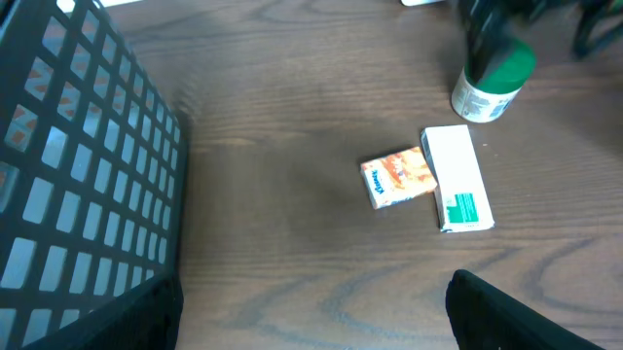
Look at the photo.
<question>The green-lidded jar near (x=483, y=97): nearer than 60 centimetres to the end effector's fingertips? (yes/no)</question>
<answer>Yes</answer>
